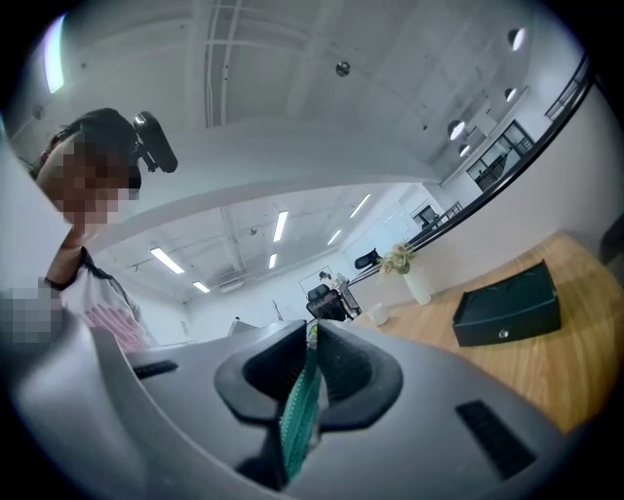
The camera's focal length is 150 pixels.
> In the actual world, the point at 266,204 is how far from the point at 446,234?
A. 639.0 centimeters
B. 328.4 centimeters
B. 328.4 centimeters
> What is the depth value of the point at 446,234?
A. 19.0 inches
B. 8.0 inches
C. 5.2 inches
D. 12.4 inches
A. 19.0 inches
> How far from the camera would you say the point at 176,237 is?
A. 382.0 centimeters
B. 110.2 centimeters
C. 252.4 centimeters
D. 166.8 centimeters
C. 252.4 centimeters
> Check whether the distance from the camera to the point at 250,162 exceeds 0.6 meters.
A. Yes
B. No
A. Yes
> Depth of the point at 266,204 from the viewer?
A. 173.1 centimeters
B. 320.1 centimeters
B. 320.1 centimeters
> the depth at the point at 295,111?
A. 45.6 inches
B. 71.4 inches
B. 71.4 inches
